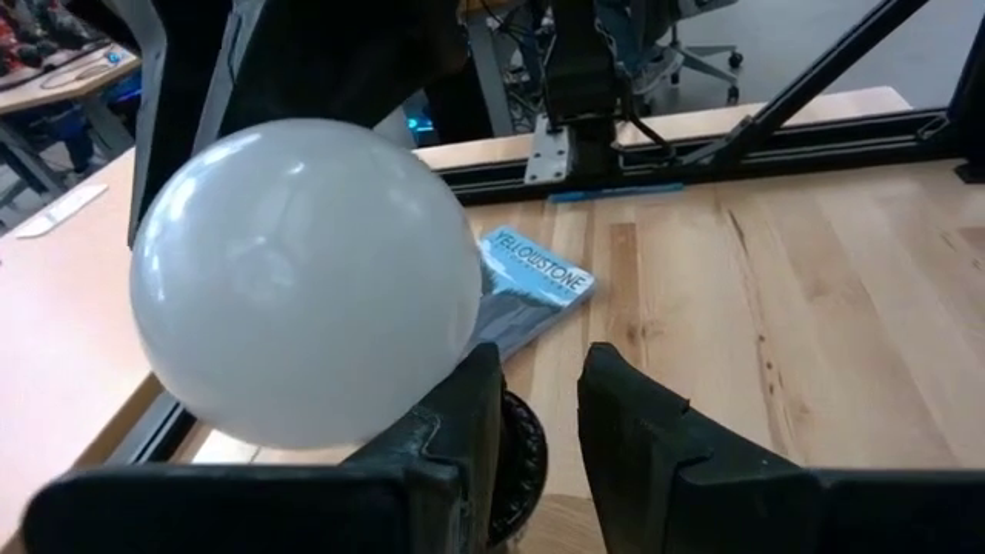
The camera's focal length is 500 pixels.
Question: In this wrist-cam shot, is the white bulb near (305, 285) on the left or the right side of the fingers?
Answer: Left

